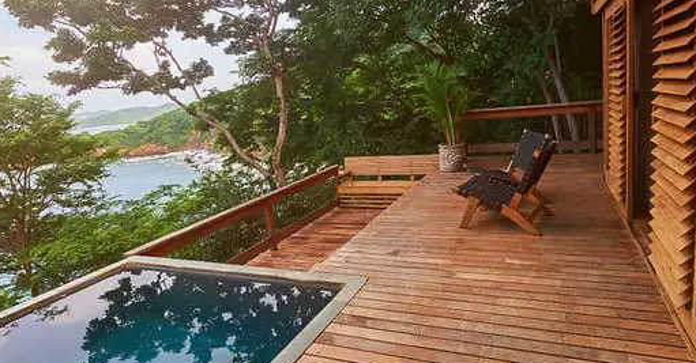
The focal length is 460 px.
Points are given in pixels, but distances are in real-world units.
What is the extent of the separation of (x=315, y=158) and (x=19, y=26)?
729 centimetres

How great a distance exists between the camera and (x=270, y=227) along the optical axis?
4.83 metres

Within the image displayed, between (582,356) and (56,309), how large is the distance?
3.45 metres

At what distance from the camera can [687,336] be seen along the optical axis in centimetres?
210

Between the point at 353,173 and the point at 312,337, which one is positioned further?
the point at 353,173

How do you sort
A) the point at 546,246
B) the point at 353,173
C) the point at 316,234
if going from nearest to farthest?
the point at 546,246, the point at 316,234, the point at 353,173

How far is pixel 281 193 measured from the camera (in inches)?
188

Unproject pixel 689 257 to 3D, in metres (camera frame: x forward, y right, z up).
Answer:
(1.96, 1.49, -0.33)

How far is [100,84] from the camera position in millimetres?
11238

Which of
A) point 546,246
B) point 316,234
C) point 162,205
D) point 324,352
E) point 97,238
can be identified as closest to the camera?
point 324,352

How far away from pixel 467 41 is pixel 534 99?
187 cm

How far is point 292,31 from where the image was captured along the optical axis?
1113cm

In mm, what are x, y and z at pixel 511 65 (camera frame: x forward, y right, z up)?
(8045, 2935, 2077)

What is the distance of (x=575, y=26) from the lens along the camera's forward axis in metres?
7.92

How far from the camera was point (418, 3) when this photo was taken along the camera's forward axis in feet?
24.5

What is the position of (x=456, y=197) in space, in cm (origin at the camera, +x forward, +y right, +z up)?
(524, 126, -18)

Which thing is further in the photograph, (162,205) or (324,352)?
(162,205)

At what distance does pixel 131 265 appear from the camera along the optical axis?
3.65 m

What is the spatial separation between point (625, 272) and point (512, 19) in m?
6.36

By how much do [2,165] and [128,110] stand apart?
5518 millimetres

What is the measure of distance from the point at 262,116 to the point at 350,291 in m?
9.34

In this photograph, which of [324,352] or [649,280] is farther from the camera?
[649,280]

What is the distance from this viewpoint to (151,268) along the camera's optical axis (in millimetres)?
3668
